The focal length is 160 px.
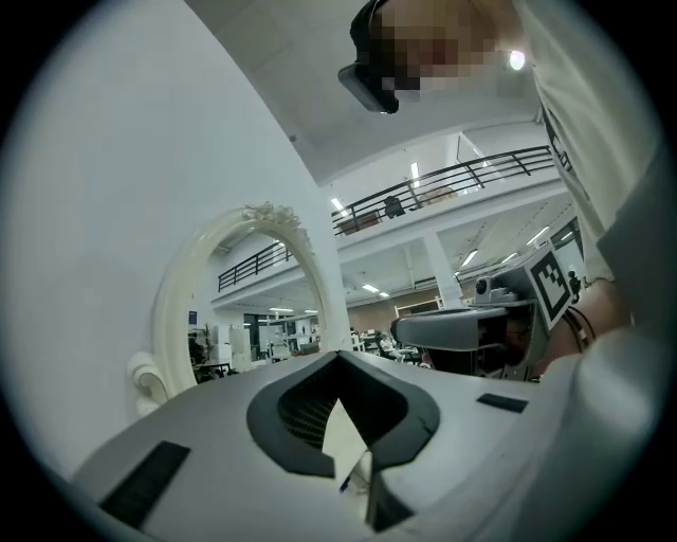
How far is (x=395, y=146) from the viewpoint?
324.8cm

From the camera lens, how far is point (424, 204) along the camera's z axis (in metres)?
2.77

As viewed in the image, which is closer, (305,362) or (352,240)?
(305,362)

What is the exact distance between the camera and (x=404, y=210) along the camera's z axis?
2.98 m

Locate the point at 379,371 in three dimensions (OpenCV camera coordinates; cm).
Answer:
(2.2, 5.3, 7.4)

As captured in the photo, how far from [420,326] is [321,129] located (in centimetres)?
463.3

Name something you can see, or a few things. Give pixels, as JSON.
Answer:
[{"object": "oval mirror", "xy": [269, 307]}]

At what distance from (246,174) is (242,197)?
12.0 cm

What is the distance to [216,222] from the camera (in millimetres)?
277

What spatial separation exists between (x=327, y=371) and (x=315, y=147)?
476.2 centimetres

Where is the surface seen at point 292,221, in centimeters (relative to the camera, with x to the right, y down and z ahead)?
(-14.9, -15.9, 49.9)

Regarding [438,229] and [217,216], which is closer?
[217,216]

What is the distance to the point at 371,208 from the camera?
11.042 ft

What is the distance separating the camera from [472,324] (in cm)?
10.2

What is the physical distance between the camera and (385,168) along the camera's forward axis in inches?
157.51

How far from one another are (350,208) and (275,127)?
293.5 centimetres

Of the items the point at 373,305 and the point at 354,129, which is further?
the point at 373,305

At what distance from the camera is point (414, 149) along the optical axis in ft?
11.36
